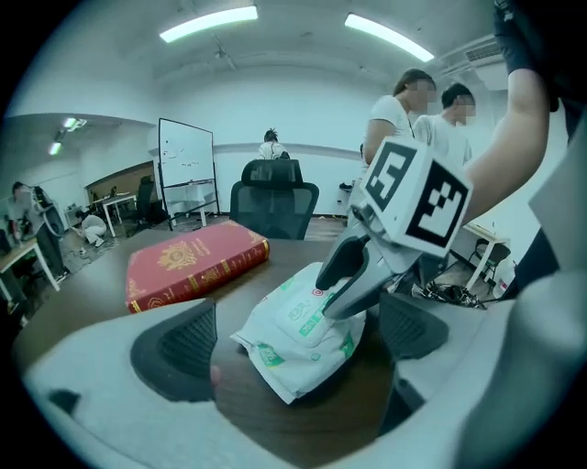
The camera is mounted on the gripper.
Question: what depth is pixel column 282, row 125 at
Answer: about 219.6 cm

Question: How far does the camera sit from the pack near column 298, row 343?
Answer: about 12.5 cm

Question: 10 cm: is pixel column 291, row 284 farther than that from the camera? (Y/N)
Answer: Y

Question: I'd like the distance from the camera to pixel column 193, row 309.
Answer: about 5.7 cm

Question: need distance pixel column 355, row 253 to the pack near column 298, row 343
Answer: about 13.2 cm

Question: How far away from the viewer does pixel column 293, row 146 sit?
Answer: about 237.6 cm

